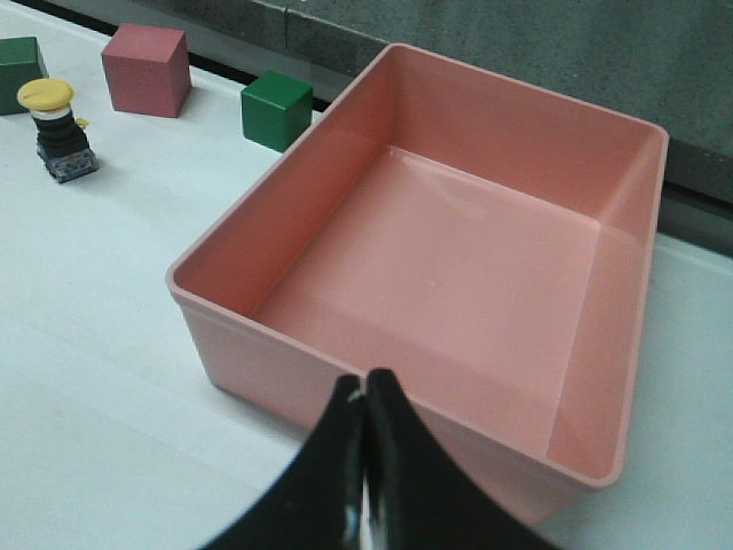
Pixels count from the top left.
I'm trying to tell which is farther from the camera, point <639, 330> or point <113, 47>.
point <113, 47>
Work out how far point <294, 516> is from the camera's viewpoint. Use centimeters. Digits only.
6.7
Point <291, 258> is how far from point <565, 70>, in centimeters? Digits only.
30.1
